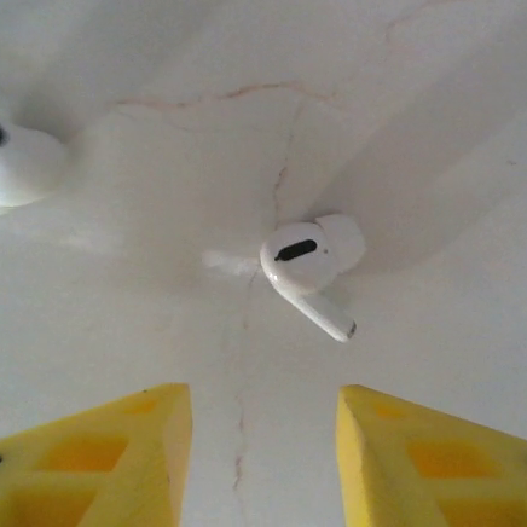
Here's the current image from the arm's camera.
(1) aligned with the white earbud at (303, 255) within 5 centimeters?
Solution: yep
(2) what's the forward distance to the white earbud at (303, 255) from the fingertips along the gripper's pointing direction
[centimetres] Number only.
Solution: 2.5
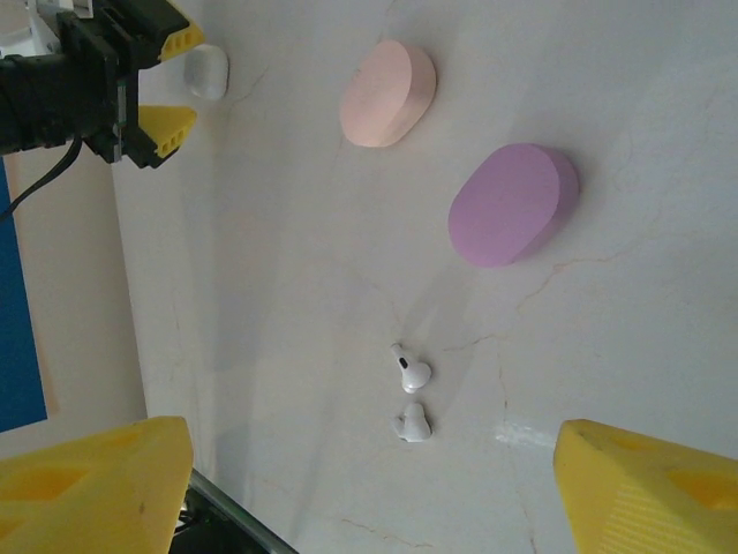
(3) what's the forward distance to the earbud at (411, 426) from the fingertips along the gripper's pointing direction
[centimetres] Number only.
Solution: 13.0
